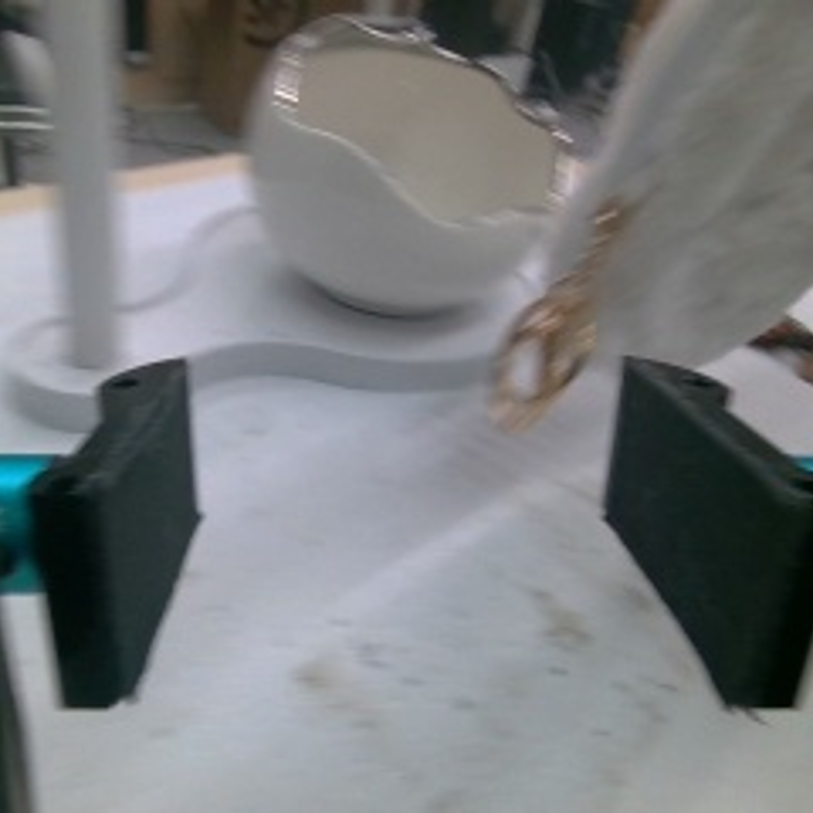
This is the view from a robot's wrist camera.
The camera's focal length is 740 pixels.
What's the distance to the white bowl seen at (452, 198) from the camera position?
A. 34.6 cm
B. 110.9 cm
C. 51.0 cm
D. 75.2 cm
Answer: A
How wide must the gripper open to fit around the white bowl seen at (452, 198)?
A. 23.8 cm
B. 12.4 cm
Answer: B
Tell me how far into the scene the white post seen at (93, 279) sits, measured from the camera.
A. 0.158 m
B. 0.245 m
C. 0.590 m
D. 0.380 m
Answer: B
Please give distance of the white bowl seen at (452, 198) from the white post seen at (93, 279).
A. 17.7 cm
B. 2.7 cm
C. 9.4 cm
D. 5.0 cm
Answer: A
